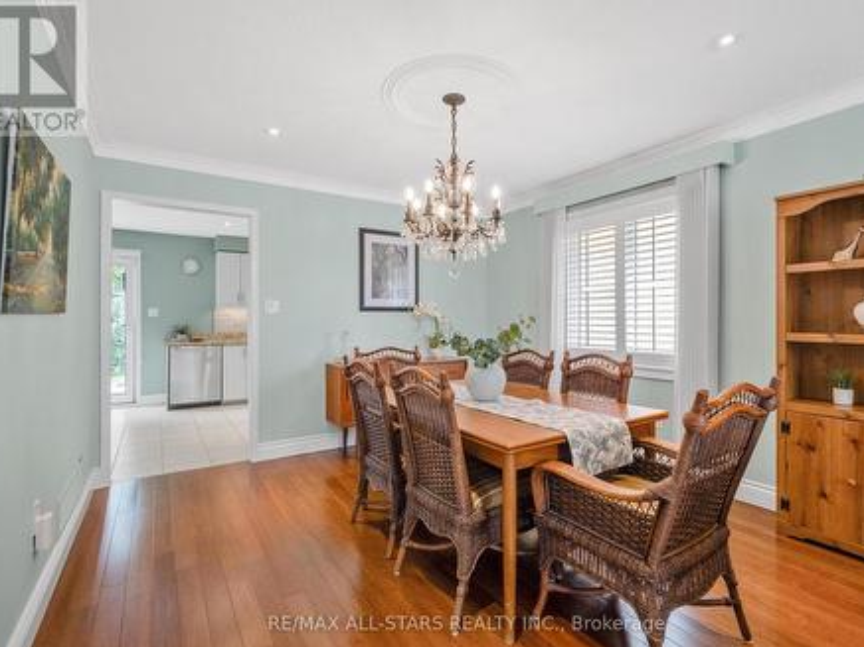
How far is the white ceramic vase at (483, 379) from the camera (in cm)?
261.9
